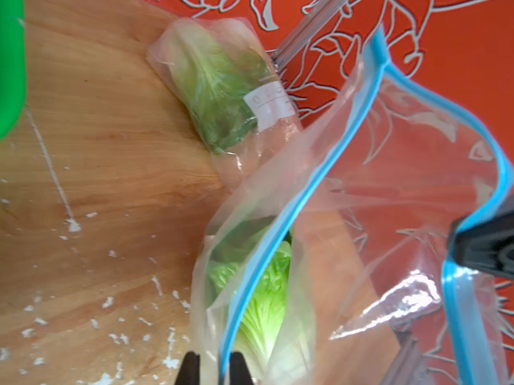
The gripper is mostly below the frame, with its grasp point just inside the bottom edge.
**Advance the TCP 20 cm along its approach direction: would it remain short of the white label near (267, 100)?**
yes

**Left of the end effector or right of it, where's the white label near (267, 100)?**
right

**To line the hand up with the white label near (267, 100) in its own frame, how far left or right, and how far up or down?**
right 7.1 cm / up 4.5 cm

